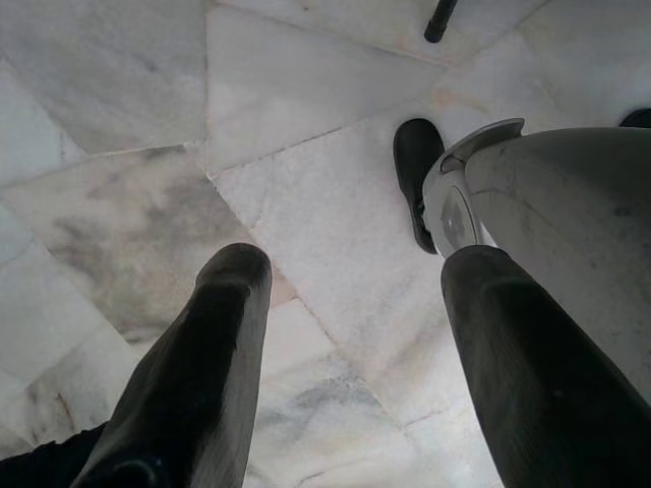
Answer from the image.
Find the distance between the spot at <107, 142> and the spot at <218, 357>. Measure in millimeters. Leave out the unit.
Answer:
664
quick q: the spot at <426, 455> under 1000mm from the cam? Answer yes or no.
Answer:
yes
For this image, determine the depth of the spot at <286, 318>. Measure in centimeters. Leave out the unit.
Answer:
67.0
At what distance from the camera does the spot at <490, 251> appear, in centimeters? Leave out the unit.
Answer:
9.8
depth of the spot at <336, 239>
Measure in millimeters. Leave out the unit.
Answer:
629
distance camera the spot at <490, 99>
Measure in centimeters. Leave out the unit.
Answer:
56.1
